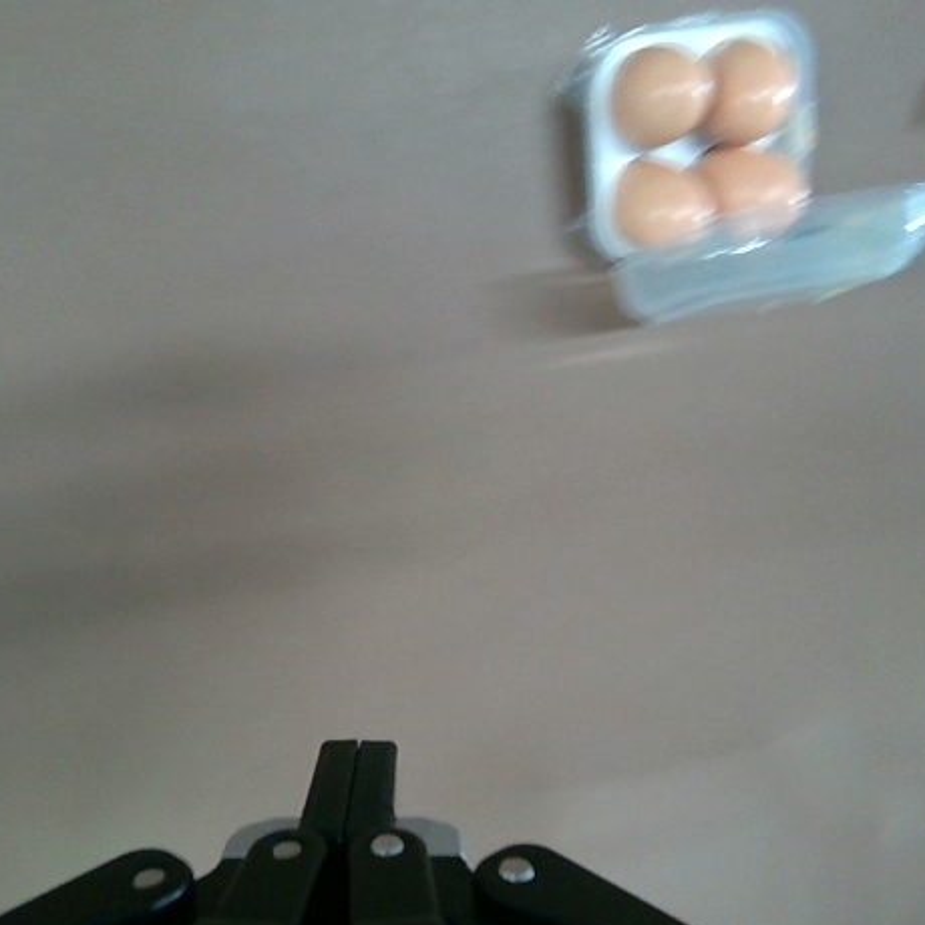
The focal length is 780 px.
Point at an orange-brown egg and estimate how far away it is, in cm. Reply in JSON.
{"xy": [664, 202], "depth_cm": 36.7}
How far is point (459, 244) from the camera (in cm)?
39.6
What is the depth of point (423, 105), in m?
0.37
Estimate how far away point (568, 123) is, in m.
0.38
